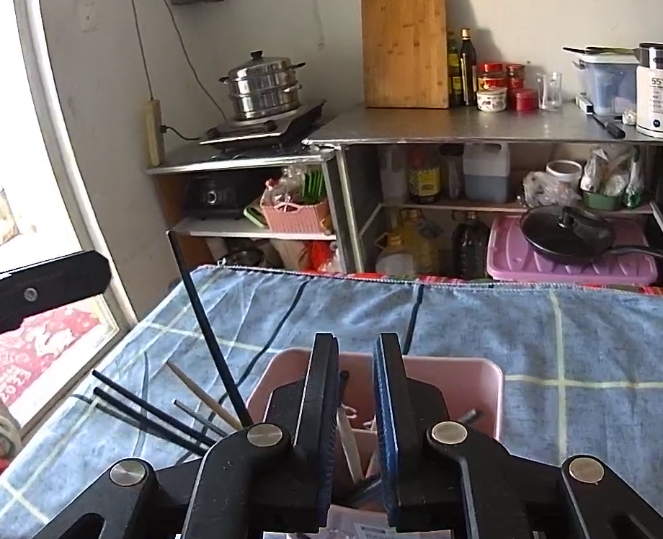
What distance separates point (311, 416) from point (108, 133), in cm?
Approximately 151.6 cm.

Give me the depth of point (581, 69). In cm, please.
Approximately 110.0 cm.

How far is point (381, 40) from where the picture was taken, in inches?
Approximately 54.5 in.

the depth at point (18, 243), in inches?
Approximately 124.9 in.

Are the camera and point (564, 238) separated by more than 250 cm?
Nope.

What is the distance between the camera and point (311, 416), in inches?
Approximately 3.4 in.

